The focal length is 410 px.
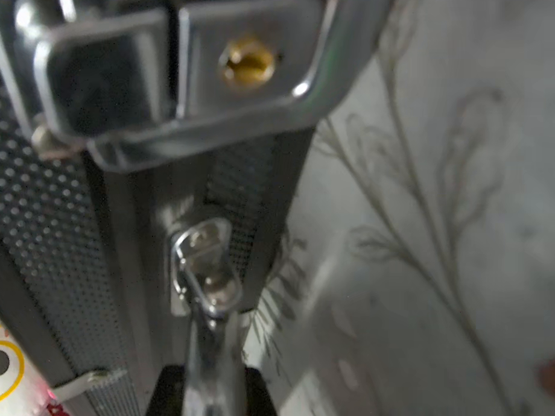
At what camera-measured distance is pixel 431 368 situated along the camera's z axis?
0.224 ft

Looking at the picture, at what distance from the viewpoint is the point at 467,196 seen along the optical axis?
53mm

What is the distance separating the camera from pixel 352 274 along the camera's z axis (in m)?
0.081

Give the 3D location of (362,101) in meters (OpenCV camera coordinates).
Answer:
(0.013, -0.016, 0.065)

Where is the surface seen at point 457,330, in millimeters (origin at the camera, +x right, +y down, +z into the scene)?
(23, 15, 61)

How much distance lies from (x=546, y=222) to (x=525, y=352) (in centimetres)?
1.5

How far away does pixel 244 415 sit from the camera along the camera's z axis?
0.237 feet

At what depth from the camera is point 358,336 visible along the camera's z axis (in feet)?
0.279

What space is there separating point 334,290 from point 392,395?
19 mm

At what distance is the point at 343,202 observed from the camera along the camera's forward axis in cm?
7.7

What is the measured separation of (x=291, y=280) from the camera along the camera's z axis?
106mm

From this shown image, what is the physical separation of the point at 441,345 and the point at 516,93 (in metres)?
0.035

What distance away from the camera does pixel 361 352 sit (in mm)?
85

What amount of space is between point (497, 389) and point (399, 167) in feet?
0.093

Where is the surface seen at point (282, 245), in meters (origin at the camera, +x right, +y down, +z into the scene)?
(0.000, 0.008, 0.105)

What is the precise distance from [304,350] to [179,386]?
42 mm

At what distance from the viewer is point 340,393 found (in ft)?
0.323
